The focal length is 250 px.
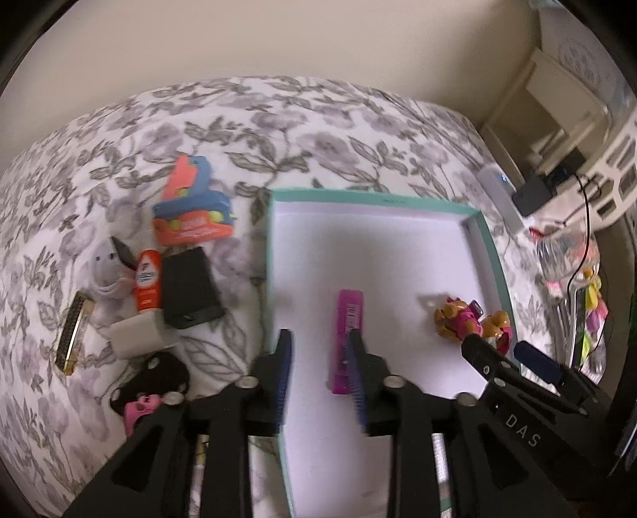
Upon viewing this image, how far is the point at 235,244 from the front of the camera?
0.663ft

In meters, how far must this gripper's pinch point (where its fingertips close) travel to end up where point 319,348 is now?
0.054

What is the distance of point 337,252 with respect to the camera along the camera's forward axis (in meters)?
0.211

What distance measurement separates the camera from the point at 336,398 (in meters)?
0.168

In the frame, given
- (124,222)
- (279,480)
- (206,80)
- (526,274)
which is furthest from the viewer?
(206,80)

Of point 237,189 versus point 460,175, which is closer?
point 237,189

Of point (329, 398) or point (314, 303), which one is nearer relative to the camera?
point (329, 398)

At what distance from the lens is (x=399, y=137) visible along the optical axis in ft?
0.973

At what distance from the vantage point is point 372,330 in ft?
0.628

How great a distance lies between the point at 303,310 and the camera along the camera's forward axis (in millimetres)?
189

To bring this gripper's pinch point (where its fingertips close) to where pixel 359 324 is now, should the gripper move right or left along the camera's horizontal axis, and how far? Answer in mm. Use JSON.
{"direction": "right", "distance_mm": 32}

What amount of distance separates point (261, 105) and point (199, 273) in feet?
0.863

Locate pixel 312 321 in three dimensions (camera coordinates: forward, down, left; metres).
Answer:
(0.187, 0.037, 0.004)

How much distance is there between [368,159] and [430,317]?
191 millimetres

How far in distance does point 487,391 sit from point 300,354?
13.0 cm

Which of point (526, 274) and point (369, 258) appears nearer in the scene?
point (369, 258)

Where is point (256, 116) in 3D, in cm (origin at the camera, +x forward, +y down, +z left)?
(26.6, -20.6, 8.1)

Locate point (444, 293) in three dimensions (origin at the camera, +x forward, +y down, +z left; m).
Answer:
(0.215, 0.019, -0.123)

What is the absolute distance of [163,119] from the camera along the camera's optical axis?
248 mm

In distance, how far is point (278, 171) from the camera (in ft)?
0.778

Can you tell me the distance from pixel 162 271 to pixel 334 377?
151 millimetres

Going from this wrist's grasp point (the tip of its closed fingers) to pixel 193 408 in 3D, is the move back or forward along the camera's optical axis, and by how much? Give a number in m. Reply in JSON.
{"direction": "back", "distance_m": 0.065}

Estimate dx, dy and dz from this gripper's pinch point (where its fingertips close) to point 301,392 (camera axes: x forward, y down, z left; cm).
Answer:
(3.5, 5.3, 1.2)

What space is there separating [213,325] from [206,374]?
3.9 centimetres

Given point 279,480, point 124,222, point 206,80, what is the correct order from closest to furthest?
point 279,480 → point 124,222 → point 206,80

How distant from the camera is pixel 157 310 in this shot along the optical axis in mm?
139

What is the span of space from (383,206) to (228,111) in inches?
9.61
